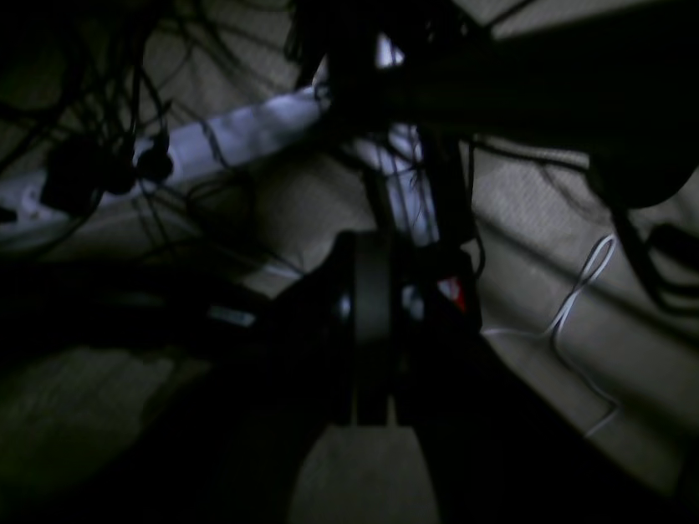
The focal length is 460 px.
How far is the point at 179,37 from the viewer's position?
1.137 ft

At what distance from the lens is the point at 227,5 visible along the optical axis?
0.34m

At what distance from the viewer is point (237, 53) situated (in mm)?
356

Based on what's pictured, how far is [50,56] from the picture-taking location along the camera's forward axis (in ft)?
1.14

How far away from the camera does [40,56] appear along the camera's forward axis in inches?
13.69

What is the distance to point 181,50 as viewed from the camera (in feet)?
1.15
